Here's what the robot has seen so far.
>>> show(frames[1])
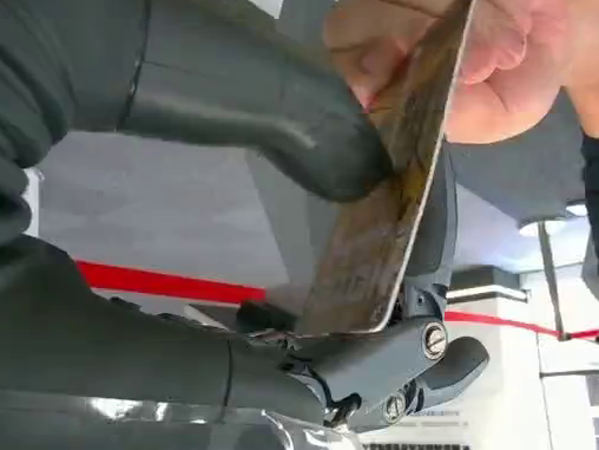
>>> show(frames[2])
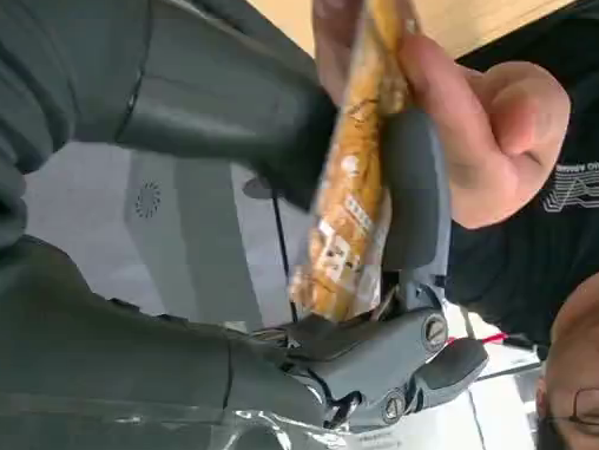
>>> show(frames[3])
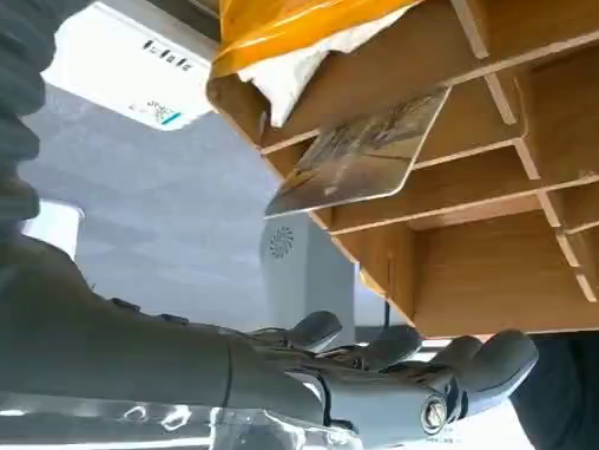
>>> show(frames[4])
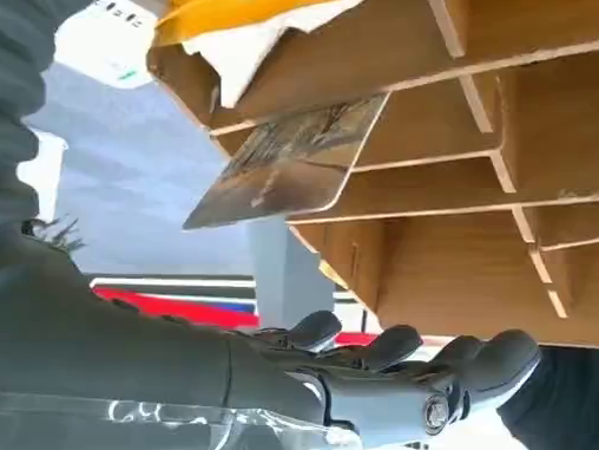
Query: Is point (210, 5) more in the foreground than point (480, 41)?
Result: No.
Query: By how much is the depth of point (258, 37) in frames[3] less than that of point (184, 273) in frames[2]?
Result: 3.5 ft.
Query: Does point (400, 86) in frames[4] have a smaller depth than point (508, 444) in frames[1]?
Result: Yes.
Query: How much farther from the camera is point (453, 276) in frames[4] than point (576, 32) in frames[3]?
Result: 0.4 ft.
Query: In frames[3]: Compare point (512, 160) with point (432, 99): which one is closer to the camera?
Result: Point (432, 99).
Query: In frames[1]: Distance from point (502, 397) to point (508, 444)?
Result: 1.5 ft.
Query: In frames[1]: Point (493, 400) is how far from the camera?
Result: 16.8 ft.
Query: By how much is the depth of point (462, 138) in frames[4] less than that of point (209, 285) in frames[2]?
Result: 3.7 ft.
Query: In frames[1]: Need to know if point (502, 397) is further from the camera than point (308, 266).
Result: Yes.
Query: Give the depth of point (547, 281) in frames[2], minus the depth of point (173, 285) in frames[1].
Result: -2.0 ft.
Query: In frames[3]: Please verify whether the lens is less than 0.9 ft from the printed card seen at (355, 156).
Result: Yes.
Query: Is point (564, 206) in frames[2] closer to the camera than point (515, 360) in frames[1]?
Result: Yes.
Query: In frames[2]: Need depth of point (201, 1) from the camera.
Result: 4.9 ft.
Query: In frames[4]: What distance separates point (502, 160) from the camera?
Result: 0.5 ft.
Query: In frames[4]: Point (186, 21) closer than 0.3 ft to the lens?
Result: No.
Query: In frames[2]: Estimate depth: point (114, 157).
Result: 7.3 ft.
